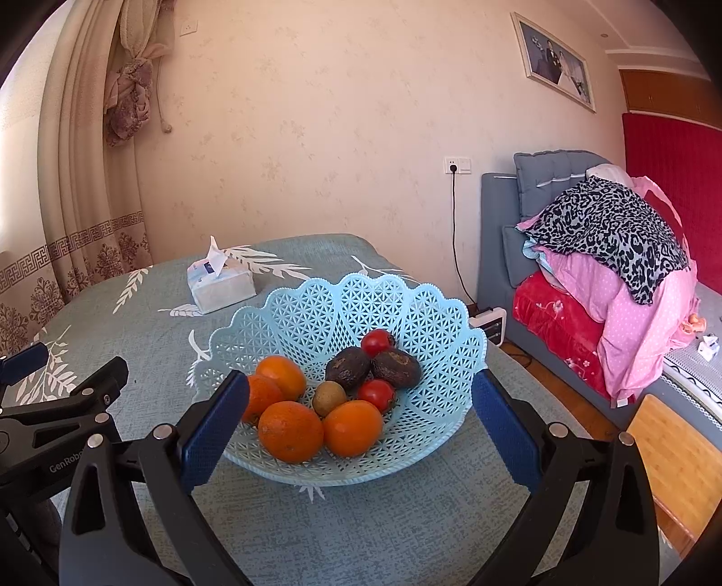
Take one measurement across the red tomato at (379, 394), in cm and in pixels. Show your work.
Physical size ≈ 2.6 cm
Opposite edges: (362, 384), (393, 403)
Size in pixels = √((393 − 362)² + (403 − 384)²) = 36 px
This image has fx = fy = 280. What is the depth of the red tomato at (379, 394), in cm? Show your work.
Distance from the camera = focal length × physical size / size in pixels = 280 × 2.6 / 36 = 20.2 cm
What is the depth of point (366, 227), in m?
1.265
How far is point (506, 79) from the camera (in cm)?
111.5
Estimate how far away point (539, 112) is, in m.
1.256
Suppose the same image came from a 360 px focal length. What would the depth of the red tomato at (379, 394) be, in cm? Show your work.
Distance from the camera = focal length × physical size / size in pixels = 360 × 2.6 / 36 = 26.0 cm
